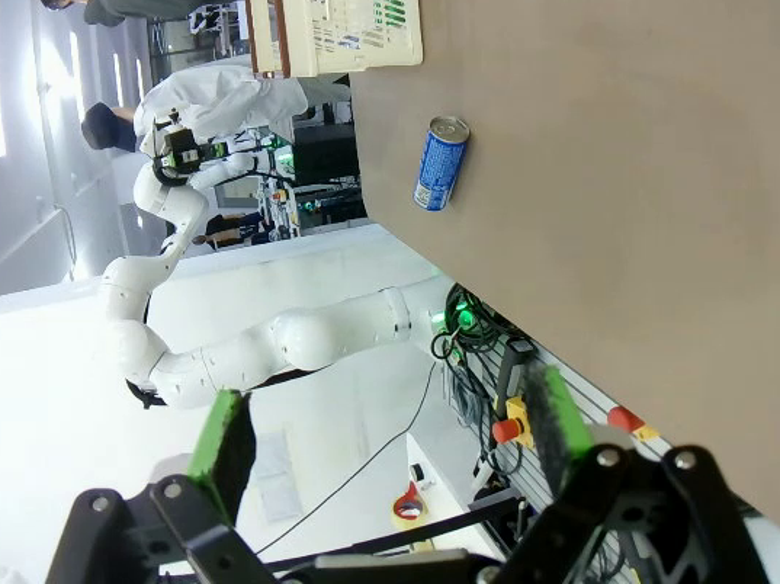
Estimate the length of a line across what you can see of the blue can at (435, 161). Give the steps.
True size ~ 5.3 cm
Endpoints: (421, 157), (460, 169)
Apparent size = sqrt((460 - 421)**2 + (169 - 157)**2) = 41 px
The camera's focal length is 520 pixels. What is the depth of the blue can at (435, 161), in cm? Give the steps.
Distance = focal length * true size / apparent size = 520 * 5.3 / 41 = 67.2 cm
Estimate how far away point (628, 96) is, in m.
0.382
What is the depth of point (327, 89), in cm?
202.6
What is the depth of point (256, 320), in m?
2.003
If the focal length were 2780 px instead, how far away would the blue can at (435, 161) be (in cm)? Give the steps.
Distance = focal length * true size / apparent size = 2780 * 5.3 / 41 = 359.4 cm
